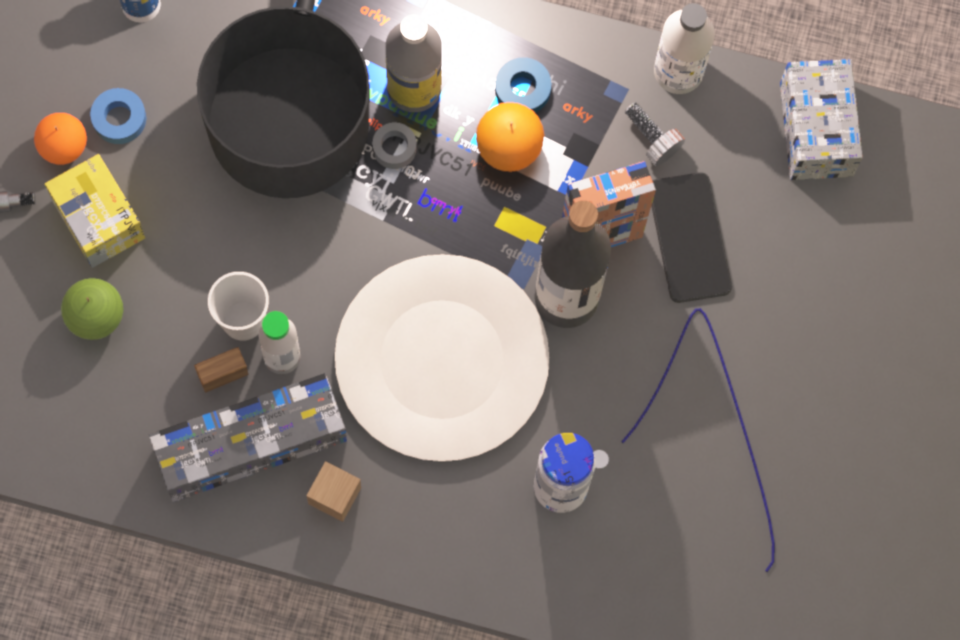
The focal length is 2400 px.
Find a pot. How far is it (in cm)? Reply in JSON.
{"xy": [285, 100], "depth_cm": 288.7}
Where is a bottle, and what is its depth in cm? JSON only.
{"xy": [684, 49], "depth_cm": 278.9}
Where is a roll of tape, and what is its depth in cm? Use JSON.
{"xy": [112, 102], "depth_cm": 286.7}
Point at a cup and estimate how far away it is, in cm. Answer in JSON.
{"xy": [239, 304], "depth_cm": 281.3}
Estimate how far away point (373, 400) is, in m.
2.777
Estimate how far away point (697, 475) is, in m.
2.772
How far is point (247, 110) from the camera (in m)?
2.882
